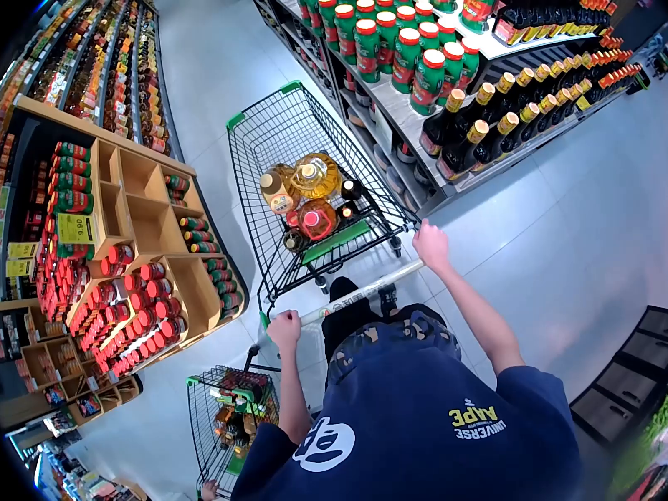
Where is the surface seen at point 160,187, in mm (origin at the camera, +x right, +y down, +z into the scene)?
(-1075, -384, 1285)

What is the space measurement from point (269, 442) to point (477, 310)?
1.386 feet

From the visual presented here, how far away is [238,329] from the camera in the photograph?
172.7 cm

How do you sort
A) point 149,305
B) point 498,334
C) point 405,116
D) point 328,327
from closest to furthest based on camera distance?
point 498,334, point 405,116, point 328,327, point 149,305

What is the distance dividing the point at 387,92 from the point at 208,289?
1283 mm

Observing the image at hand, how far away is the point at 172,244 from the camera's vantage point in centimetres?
125.5

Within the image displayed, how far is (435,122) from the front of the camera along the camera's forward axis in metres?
0.527

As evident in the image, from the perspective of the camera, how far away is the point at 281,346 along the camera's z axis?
0.606 metres

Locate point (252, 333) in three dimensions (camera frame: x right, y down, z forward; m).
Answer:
(-0.578, 0.582, 1.687)

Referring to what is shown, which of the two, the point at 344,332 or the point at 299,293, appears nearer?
the point at 344,332

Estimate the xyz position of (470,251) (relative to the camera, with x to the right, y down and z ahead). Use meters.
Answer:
(0.852, 0.005, 1.446)

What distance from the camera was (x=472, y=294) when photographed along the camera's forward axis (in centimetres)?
44.7

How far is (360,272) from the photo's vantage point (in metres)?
1.598

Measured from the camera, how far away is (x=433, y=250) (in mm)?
560

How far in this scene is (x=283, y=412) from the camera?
0.479m

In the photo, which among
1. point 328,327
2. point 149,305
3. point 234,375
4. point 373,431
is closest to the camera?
point 373,431

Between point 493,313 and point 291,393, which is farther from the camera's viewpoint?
point 291,393

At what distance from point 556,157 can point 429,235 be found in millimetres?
1835

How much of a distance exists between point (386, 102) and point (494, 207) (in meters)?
1.136

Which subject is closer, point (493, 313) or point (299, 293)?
point (493, 313)

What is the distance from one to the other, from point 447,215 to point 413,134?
0.850 m

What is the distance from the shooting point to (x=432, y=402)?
27.1 centimetres

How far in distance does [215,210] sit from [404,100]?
60.18 inches
